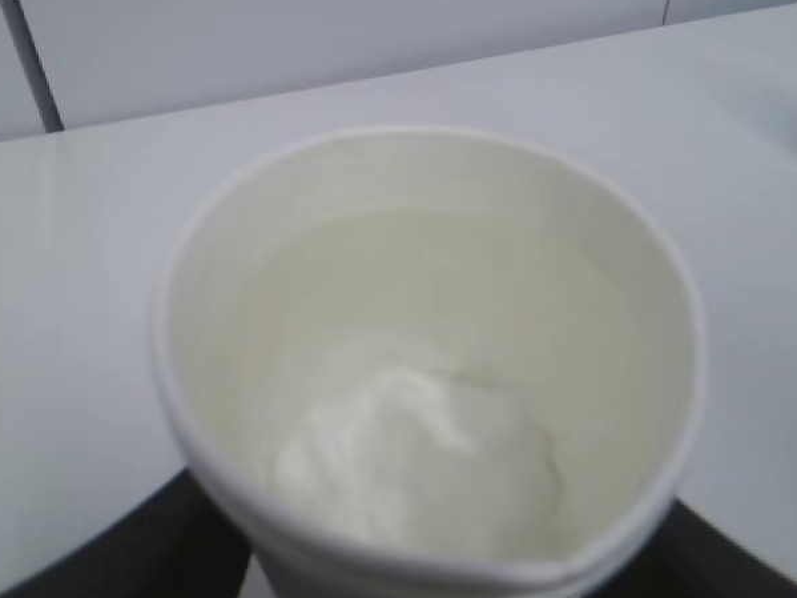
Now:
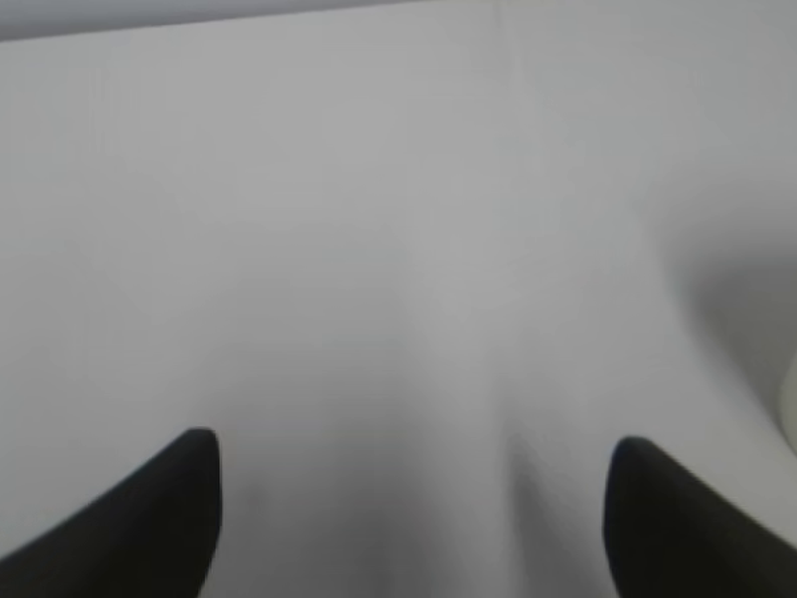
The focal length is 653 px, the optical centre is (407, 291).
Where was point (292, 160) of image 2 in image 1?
out of view
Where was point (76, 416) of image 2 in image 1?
out of view
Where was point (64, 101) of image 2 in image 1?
out of view
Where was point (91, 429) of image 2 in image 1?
out of view
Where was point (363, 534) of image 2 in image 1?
out of view
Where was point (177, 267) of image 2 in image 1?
out of view
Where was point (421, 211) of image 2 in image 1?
out of view
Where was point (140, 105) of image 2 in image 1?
out of view
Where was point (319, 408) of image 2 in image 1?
out of view
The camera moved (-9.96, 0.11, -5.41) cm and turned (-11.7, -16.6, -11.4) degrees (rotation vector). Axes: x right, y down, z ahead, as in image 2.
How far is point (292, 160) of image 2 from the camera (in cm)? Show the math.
In image 1: out of view, so can't triangulate
Estimated depth ≈ 29.6 cm
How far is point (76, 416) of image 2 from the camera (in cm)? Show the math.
In image 1: out of view, so can't triangulate
Estimated depth ≈ 21.7 cm
